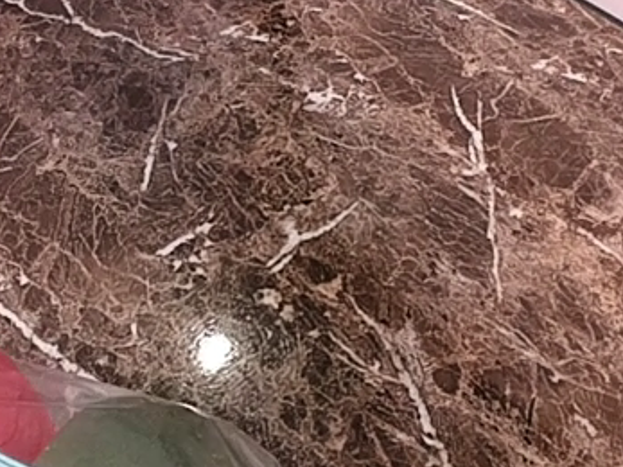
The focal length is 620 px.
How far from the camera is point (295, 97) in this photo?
1.442 ft

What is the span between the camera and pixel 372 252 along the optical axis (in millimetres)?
364

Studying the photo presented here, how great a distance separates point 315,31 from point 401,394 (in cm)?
29.9

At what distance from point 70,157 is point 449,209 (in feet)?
0.897

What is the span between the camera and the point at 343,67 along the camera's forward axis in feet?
1.483

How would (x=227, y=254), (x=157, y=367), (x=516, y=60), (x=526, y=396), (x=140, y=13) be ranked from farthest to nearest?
(x=140, y=13)
(x=516, y=60)
(x=227, y=254)
(x=157, y=367)
(x=526, y=396)

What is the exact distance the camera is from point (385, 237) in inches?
14.52

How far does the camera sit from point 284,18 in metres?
0.492

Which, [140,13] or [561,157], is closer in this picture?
[561,157]

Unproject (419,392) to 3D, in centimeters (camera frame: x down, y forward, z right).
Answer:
(8.3, 31.5, 5.8)

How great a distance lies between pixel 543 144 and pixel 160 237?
0.261m

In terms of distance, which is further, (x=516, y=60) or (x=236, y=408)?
(x=516, y=60)

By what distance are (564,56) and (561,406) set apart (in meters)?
0.276

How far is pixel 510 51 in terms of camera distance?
44.8 centimetres

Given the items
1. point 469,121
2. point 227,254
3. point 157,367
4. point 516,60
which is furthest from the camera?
point 516,60

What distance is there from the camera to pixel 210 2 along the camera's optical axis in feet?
1.691

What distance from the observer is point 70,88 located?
18.70 inches

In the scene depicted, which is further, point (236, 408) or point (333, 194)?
point (333, 194)

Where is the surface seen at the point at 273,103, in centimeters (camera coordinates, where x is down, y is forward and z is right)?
(-9.4, 43.8, -2.7)

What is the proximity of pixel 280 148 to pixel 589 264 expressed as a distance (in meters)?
0.214

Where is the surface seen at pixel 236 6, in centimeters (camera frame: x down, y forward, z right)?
(-19.8, 50.8, -6.3)

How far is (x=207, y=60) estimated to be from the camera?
473 mm

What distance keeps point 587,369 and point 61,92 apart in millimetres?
439
